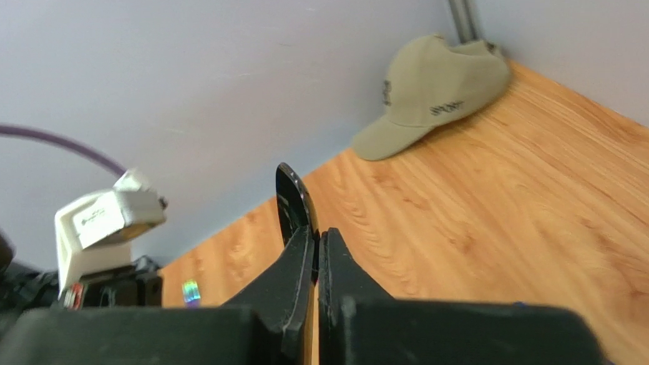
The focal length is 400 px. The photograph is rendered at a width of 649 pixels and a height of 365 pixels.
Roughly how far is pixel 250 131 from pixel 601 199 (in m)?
0.509

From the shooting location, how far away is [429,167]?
1.913 ft

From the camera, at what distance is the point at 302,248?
0.120 m

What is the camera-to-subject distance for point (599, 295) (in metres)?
0.376

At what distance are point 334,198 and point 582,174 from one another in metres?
0.329

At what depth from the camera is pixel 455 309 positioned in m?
0.034

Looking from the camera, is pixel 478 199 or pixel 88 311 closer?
pixel 88 311

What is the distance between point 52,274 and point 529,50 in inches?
25.08

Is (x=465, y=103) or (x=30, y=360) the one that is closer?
(x=30, y=360)

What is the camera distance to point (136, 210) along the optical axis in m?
0.250

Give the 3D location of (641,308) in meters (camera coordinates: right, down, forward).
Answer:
(0.279, 0.111, 0.355)

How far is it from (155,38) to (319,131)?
30.5cm

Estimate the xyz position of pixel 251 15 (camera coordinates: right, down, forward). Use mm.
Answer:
(-108, -247, 595)

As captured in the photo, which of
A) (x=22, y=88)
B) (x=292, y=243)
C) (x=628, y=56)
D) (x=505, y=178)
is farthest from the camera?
(x=22, y=88)

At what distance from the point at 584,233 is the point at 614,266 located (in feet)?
0.146

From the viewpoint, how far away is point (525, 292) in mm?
410

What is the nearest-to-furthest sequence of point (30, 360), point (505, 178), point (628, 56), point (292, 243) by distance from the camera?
point (30, 360)
point (292, 243)
point (628, 56)
point (505, 178)

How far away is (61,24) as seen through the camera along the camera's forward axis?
20.89 inches

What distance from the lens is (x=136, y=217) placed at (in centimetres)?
24.7

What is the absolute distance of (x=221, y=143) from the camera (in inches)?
27.26

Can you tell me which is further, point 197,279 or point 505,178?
point 197,279

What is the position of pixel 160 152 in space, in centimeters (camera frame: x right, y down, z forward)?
(-27.6, -5.0, 67.2)

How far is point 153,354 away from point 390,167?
0.601 metres
